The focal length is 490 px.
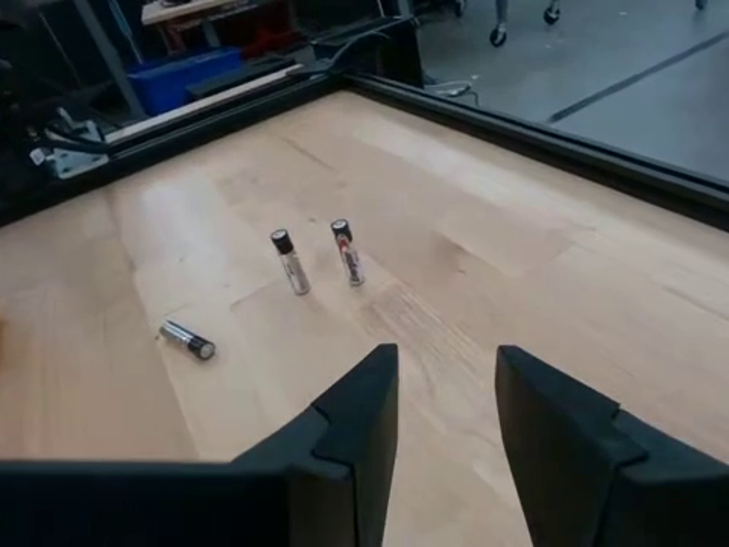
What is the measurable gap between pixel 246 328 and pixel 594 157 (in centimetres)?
25.6

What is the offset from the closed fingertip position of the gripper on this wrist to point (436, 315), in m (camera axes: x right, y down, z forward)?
(0.021, 0.005, 0.161)

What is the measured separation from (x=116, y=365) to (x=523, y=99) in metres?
2.60

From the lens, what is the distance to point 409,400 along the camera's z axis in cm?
23.0

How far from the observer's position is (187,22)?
109.60 inches

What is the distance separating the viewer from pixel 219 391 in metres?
0.27

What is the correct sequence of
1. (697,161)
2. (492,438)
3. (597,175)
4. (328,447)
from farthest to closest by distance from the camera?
1. (697,161)
2. (597,175)
3. (492,438)
4. (328,447)

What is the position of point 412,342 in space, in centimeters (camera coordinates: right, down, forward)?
(2.6, 3.6, 25.8)

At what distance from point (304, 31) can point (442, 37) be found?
4.321 ft

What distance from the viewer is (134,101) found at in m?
2.45

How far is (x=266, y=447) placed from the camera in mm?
63

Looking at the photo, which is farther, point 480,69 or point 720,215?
point 480,69

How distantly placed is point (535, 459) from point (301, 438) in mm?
41

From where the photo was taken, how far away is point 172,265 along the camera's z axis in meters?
0.38

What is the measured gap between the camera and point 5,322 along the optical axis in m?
0.37

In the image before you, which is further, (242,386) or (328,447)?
(242,386)

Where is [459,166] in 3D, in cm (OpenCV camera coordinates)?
(7.8, -8.8, 39.7)

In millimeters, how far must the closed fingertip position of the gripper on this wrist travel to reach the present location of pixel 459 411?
122

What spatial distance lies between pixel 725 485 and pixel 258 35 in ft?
10.78

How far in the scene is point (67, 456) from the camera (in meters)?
0.26

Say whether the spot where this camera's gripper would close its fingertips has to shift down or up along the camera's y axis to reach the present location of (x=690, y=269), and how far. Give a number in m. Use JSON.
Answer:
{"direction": "up", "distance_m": 0.020}

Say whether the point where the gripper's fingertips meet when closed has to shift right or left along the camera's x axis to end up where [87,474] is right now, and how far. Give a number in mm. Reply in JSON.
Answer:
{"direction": "left", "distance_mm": 39}

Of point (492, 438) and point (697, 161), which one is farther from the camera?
point (697, 161)

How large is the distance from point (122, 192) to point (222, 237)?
18.8 centimetres

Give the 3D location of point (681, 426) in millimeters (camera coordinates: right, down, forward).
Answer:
(127, 61, 186)

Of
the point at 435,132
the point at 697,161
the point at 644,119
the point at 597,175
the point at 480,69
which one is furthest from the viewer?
the point at 480,69

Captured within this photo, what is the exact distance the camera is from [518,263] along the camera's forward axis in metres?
0.29
